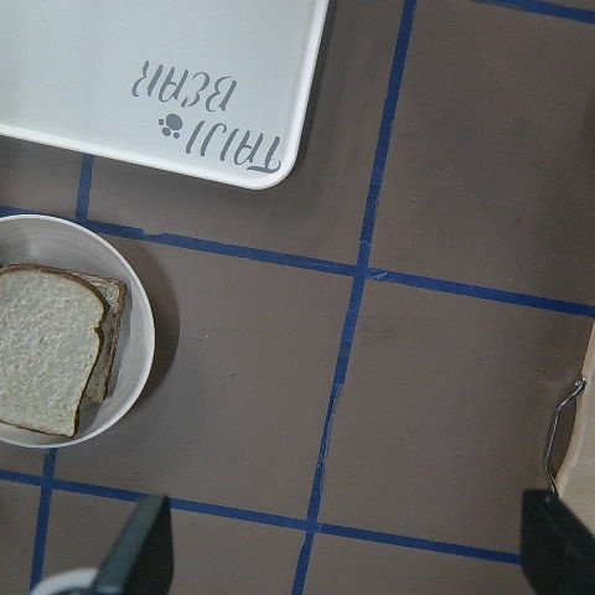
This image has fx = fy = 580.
Along the tool's pointing axis, how far past the tip is the bread at (31, 343)?

The bread at (31, 343) lies ahead of the gripper tips, along the gripper axis, by 12.2 inches.

left/right distance from the fingertips to the bread at (31, 343)

The left/right displacement of the bread at (31, 343) relative to the tool tip is 9.1 inches to the left.

